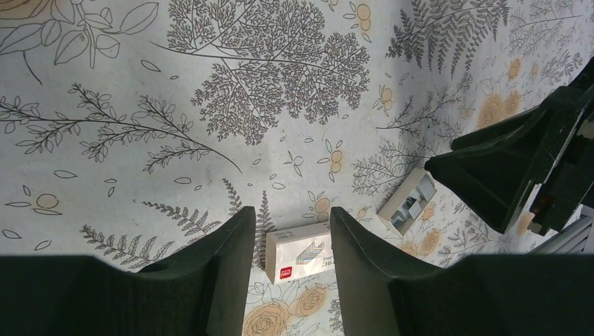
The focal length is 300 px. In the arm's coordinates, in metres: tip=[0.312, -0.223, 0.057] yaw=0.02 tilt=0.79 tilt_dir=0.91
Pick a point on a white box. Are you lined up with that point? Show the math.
White box: pixel (300, 257)
Going straight down, the gripper lands at: (255, 183)
Gap right in the image ≈ 0.022 m
Gap up in the image ≈ -0.051 m
Image right, in the arm's axes = (cos(yaw), sin(yaw)) = (cos(0.02), sin(0.02)) = (1.000, 0.020)
Image up, in the arm's axes = (-sin(yaw), cos(yaw)) = (-0.020, 1.000)
Move = gap right · image right + gap up · image up = 0.022 · (1.000, 0.020) + (-0.051) · (-0.020, 1.000) = (0.023, -0.051) m
New position = tip + move = (0.312, -0.223) + (0.023, -0.051) = (0.335, -0.274) m
Distance to move = √(0.023² + (-0.051)²) = 0.056 m
Lined up (within 0.02 m)? 0.056 ≥ 0.02, so no
